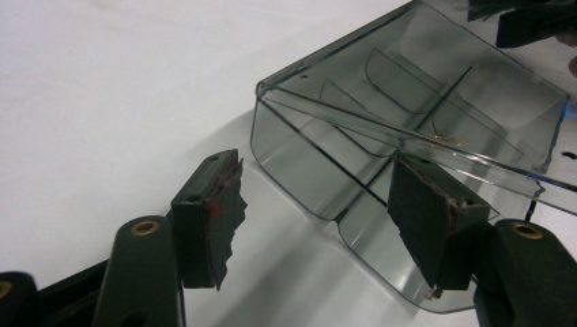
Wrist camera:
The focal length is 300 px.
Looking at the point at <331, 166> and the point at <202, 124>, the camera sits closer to the point at <331, 166>.
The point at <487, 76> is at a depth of 22.3 centimetres.
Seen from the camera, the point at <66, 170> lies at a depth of 14.0 centimetres.
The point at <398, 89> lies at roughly 22.6 centimetres from the camera.
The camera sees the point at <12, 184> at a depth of 13.1 centimetres.
